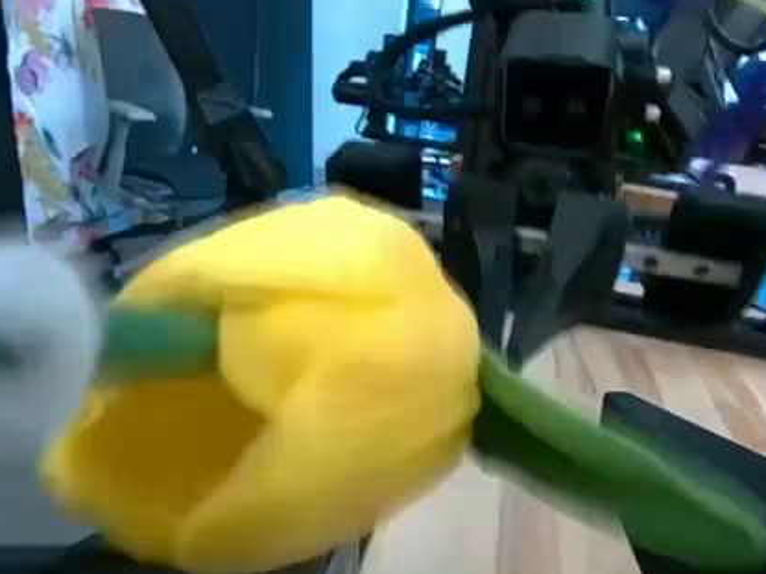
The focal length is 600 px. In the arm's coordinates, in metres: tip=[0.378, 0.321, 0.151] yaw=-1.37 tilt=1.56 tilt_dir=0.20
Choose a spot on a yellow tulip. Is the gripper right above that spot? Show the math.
Yellow tulip: pixel (205, 443)
Going straight down, the gripper lands: below the picture
Error right in the picture ~ -0.035 m
Error up in the picture ~ -0.044 m (as if seen from straight overhead; perspective puts the point's pixel above the landing spot)
Picture right, in the arm's axes = (cos(yaw), sin(yaw)) = (cos(-1.37), sin(-1.37)) = (0.199, -0.980)
Picture up, in the arm's axes = (-sin(yaw), cos(yaw)) = (0.980, 0.199)
Move = error right * picture right + error up * picture up = -0.035 * (0.199, -0.980) + (-0.044) * (0.980, 0.199) = (-0.050, 0.026) m
Goal = tip + move = (0.378, 0.321) + (-0.050, 0.026) = (0.328, 0.347) m
Length of the move = sqrt((-0.050)**2 + 0.026**2) = 0.056 m
Lined up (within 0.02 m)? 0.056 >= 0.02, so no
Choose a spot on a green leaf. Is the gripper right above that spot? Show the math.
Green leaf: pixel (694, 519)
Going straight down, the gripper lands: below the picture
Error right in the picture ~ 0.018 m
Error up in the picture ~ -0.039 m (as if seen from straight overhead; perspective puts the point's pixel above the landing spot)
Picture right, in the arm's axes = (cos(yaw), sin(yaw)) = (cos(-1.37), sin(-1.37)) = (0.199, -0.980)
Picture up, in the arm's axes = (-sin(yaw), cos(yaw)) = (0.980, 0.199)
Move = error right * picture right + error up * picture up = 0.018 * (0.199, -0.980) + (-0.039) * (0.980, 0.199) = (-0.035, -0.025) m
Goal = tip + move = (0.378, 0.321) + (-0.035, -0.025) = (0.343, 0.296) m
Length of the move = sqrt((-0.035)**2 + (-0.025)**2) = 0.043 m
Lined up (within 0.02 m)? 0.043 >= 0.02, so no
